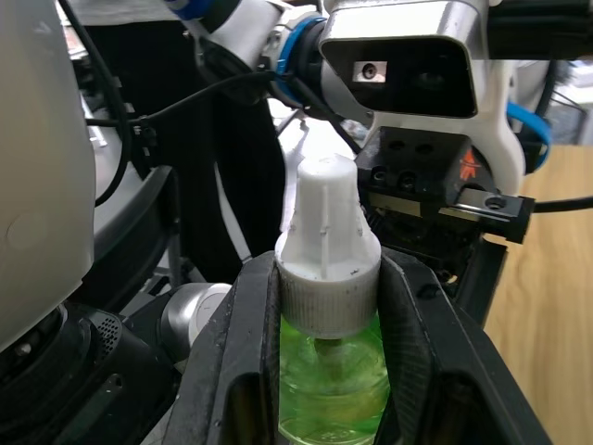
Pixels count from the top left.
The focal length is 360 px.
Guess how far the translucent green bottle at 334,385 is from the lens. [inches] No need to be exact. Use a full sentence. The translucent green bottle at 334,385 lies at roughly 4 inches from the camera.
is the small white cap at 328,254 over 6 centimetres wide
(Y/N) N.
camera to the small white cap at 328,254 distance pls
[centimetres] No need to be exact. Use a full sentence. The range from the camera to the small white cap at 328,254 is 8 centimetres.
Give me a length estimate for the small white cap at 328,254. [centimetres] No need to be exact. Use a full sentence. Judging from the image, the small white cap at 328,254 is about 4 centimetres long.
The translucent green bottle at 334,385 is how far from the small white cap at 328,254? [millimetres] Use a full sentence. The straight-line distance between the small white cap at 328,254 and the translucent green bottle at 334,385 is 43 millimetres.
